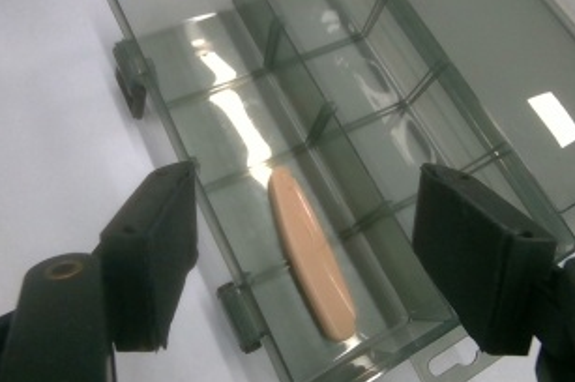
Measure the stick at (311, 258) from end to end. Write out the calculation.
True size ≈ 8.0 cm
Endpoints: (273, 170), (346, 340)
Size in the image = sqrt((346 - 273)^2 + (340 - 170)^2) = 185 px
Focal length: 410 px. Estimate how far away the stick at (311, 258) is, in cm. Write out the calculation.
Depth = focal length * true size / size in the image = 410 * 8.0 / 185 = 17.7 cm
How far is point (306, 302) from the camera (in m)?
0.180
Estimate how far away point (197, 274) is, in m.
0.182
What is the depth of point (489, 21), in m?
0.248
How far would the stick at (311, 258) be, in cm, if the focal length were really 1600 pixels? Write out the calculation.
Depth = focal length * true size / size in the image = 1600 * 8.0 / 185 = 69.2 cm
